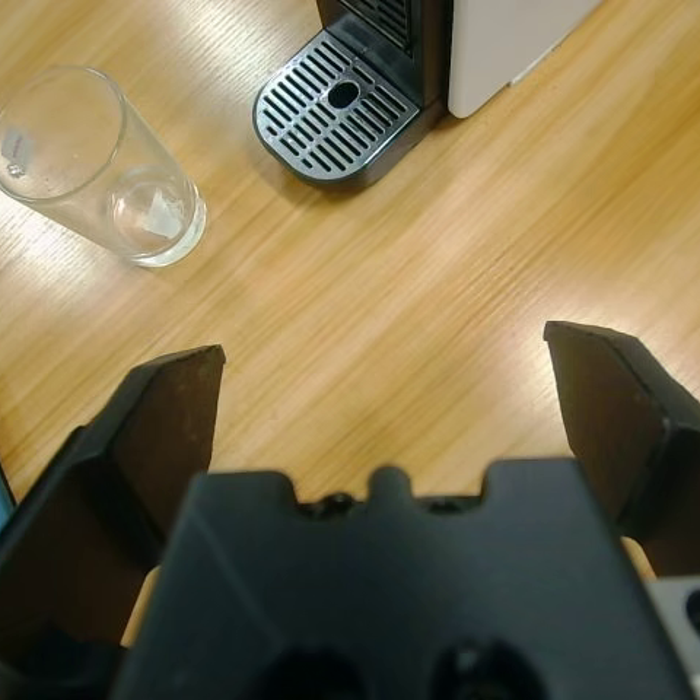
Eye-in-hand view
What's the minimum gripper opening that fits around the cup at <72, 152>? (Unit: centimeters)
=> It's about 6.4 cm across.
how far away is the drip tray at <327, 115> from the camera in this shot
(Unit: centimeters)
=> About 24.9 cm.
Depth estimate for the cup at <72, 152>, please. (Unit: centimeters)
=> The depth is 24.8 cm.
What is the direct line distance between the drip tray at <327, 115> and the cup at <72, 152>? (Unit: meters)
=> ~0.150 m
